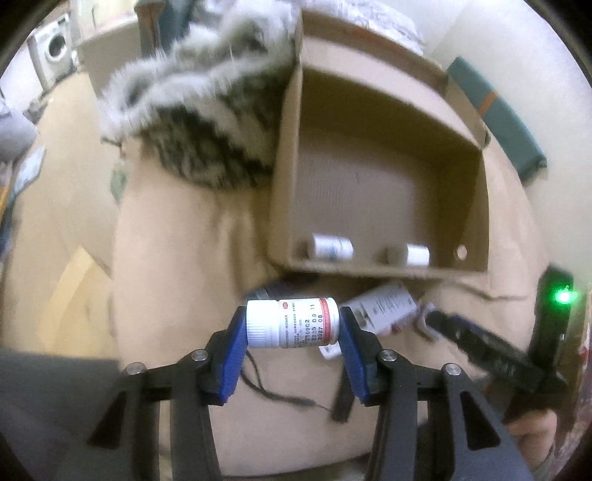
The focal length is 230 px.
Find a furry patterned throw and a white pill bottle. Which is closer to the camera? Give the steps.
Furry patterned throw: at (200, 122), depth ≈ 20.6 cm
White pill bottle: at (292, 322), depth ≈ 10.2 cm
Comparison: 10.2 < 20.6
Closer to the camera: white pill bottle
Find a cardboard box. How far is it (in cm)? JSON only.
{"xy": [370, 272], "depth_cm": 18.3}
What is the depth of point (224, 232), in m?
0.25
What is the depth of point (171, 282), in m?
0.22
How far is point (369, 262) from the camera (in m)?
0.29
